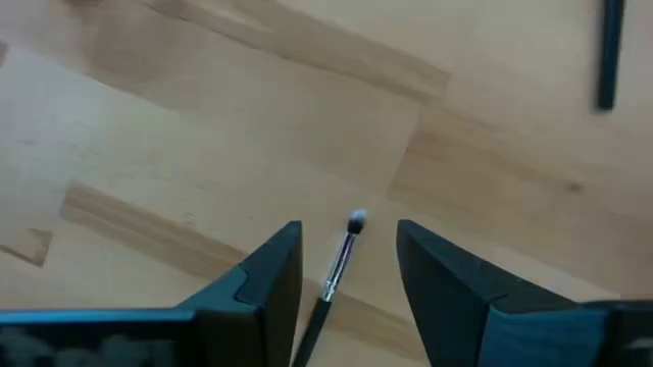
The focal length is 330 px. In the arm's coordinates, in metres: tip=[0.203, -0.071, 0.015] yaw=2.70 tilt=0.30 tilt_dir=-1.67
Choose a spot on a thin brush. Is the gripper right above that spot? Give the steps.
Thin brush: pixel (340, 262)
Spot straight below the gripper: (357, 218)
Error right in the image: about -0.008 m
Error up in the image: about -0.020 m
Image right, in the arm's axes = (cos(yaw), sin(yaw)) = (cos(2.70), sin(2.70)) = (-0.904, 0.427)
Image up, in the arm's axes = (-sin(yaw), cos(yaw)) = (-0.427, -0.904)
Move = error right * image right + error up * image up = -0.008 * (-0.904, 0.427) + (-0.020) * (-0.427, -0.904) = (0.016, 0.015) m
Goal = tip + move = (0.203, -0.071) + (0.016, 0.015) = (0.219, -0.056) m
Distance to move = sqrt(0.016^2 + 0.015^2) = 0.022 m
Lined up (within 0.02 m)? 0.022 >= 0.02, so no
